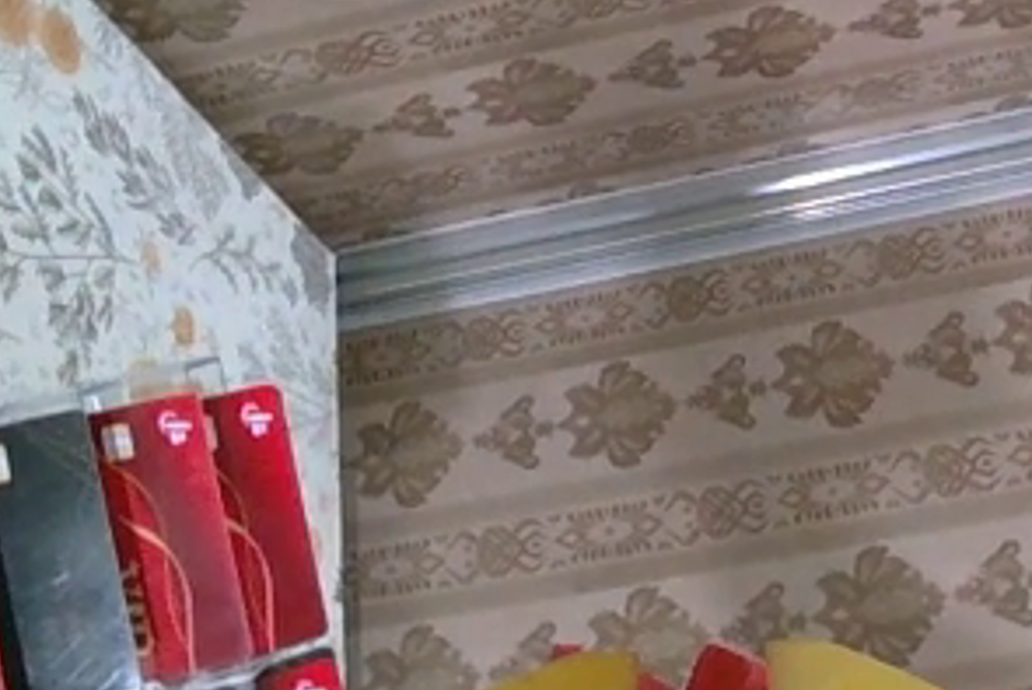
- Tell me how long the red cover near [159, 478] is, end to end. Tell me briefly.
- Around 3.3 inches, longest side.
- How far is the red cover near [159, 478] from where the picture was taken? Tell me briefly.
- Estimated at 16.6 inches.
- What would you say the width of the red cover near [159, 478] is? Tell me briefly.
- I'd put it at 1.3 inches.
